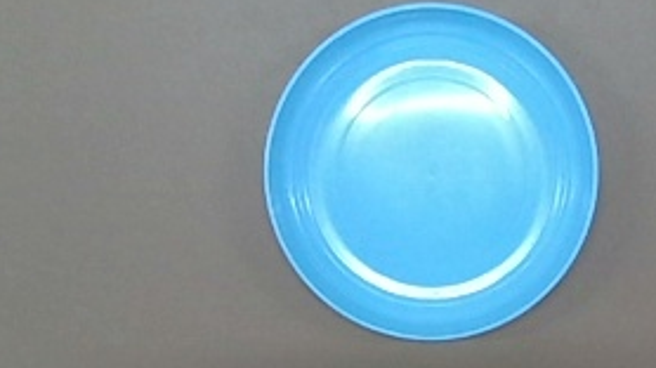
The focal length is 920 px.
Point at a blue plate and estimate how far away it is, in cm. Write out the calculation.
Pixel: (433, 145)
Endpoints: (265, 172), (598, 172)
Apparent size = 598 - 265 = 333 px
Real size: about 19.6 cm
Distance from the camera = focal length * real size / apparent size = 920 * 19.6 / 333 = 54.2 cm
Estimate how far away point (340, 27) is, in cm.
54.9
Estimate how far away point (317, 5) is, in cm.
54.7
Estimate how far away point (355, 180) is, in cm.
55.4
